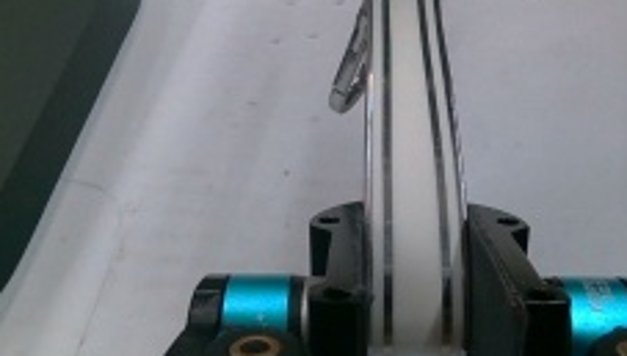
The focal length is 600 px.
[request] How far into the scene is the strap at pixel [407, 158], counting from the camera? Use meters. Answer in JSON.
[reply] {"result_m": 0.091}
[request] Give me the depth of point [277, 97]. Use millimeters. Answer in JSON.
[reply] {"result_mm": 301}
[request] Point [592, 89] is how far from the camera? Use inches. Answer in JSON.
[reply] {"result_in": 11.2}
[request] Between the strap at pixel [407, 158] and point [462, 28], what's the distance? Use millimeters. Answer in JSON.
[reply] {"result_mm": 244}
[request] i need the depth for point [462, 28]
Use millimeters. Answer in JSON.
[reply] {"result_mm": 315}
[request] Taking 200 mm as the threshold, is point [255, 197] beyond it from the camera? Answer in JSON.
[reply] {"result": true}
